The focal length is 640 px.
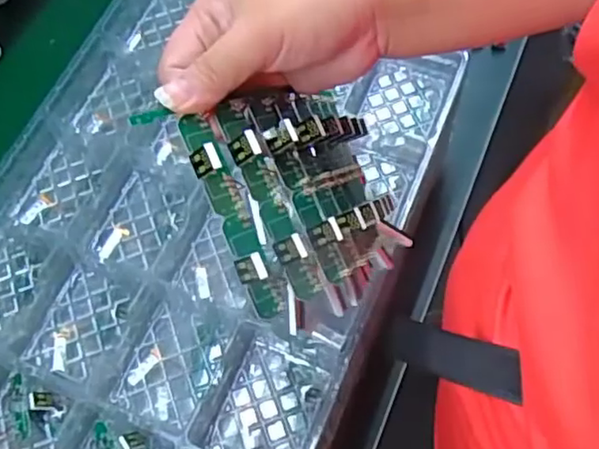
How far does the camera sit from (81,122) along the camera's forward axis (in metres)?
0.546

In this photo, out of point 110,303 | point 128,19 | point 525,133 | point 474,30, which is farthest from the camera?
point 525,133

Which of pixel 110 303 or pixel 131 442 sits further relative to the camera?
pixel 110 303

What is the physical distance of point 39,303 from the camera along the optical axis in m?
0.477

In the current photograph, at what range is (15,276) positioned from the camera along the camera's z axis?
487mm

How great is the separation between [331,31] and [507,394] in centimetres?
18.9

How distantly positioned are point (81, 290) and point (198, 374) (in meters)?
0.113

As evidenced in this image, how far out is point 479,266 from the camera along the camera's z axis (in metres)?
0.368

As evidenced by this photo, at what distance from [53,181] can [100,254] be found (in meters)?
0.081

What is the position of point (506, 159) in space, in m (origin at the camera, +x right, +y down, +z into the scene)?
(0.378, -0.119, 1.176)

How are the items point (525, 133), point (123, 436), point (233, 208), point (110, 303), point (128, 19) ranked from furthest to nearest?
point (525, 133) > point (128, 19) > point (110, 303) > point (123, 436) > point (233, 208)

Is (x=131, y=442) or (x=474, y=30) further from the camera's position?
(x=131, y=442)

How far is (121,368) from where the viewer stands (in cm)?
45.2

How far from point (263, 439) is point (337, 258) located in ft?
0.597

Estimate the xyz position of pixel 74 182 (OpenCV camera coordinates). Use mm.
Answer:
(-184, -35, 516)

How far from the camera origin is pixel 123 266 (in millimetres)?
482

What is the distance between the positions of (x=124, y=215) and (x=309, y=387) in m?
0.199

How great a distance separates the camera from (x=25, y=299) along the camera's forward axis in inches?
18.87

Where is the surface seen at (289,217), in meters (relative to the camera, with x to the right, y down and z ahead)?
(-0.005, -0.003, 0.298)

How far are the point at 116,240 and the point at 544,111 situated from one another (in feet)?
2.960

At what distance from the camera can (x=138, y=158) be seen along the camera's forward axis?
521 millimetres

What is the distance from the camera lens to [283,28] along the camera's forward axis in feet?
0.898
